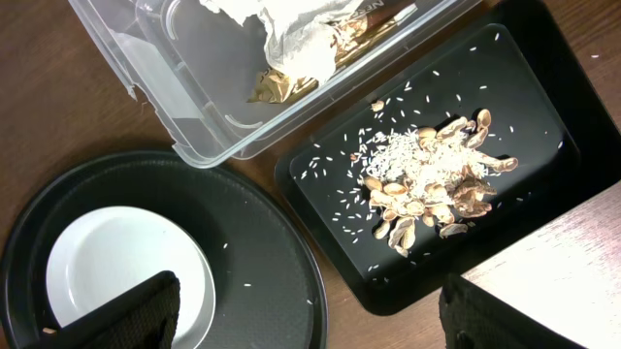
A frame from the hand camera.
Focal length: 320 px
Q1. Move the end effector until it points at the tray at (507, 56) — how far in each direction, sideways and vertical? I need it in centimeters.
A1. right 19.0 centimeters, then up 4.9 centimeters

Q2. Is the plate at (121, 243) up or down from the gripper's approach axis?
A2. down

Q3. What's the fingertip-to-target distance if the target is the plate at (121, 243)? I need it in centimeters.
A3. roughly 32.4 centimeters

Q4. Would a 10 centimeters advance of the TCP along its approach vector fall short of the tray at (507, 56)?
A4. yes

